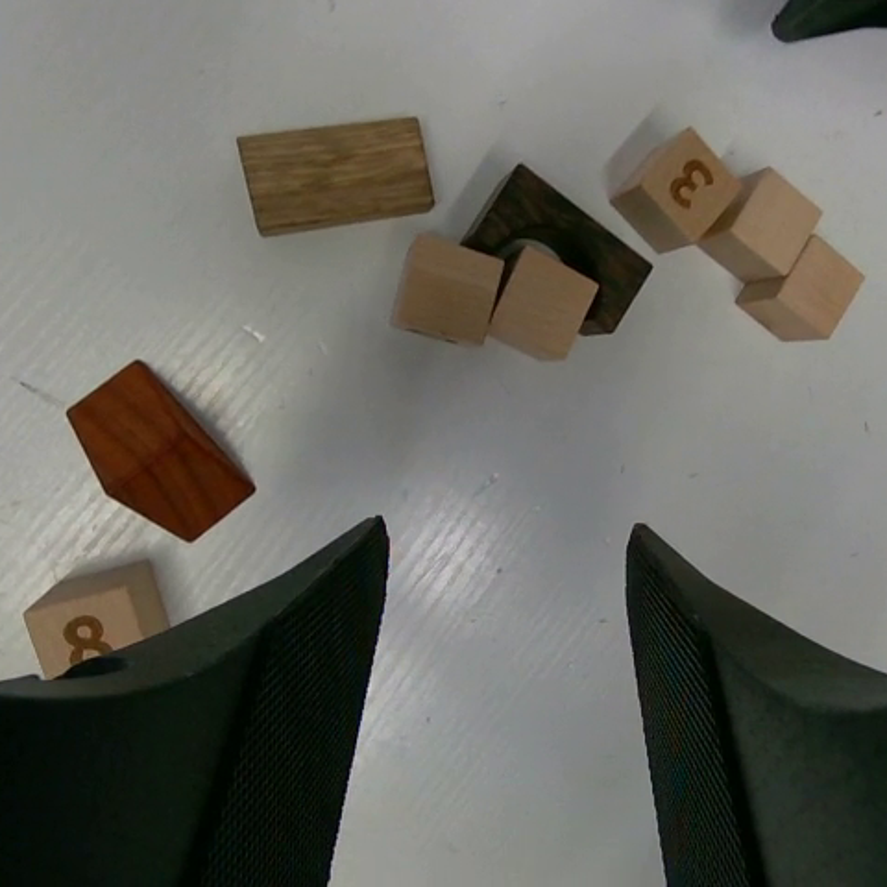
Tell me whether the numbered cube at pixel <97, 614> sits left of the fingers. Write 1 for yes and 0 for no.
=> 1
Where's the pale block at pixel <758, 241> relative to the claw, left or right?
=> right
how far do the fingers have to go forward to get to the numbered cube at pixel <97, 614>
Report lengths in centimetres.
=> 1.7
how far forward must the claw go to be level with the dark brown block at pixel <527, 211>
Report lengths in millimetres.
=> 134
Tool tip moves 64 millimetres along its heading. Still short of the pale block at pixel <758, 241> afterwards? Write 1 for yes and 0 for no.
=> 1
